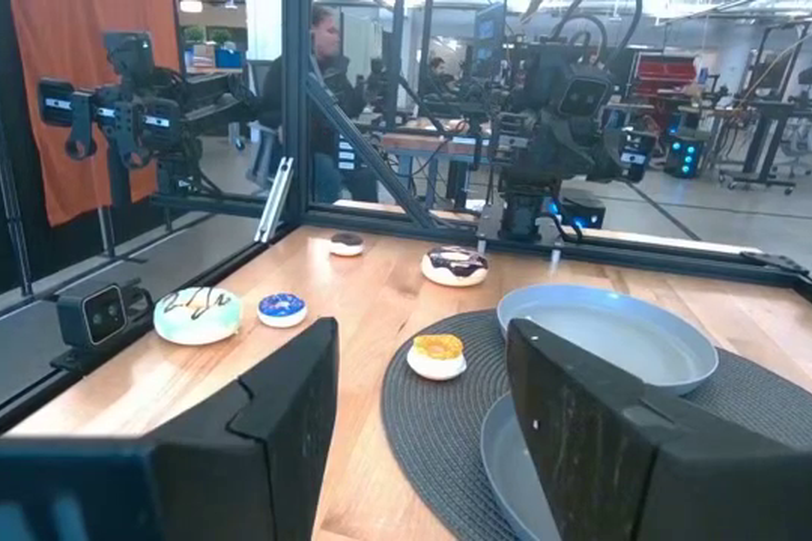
**Which direction, left or right in the image, do you nudge the small blue donut near (283, 307) to move it nearer the small orange-iced donut near (438, 356)?**
right

**Which side of the small blue donut near (283, 307) would you tap to send it away from the middle of the picture, left or right?**
right

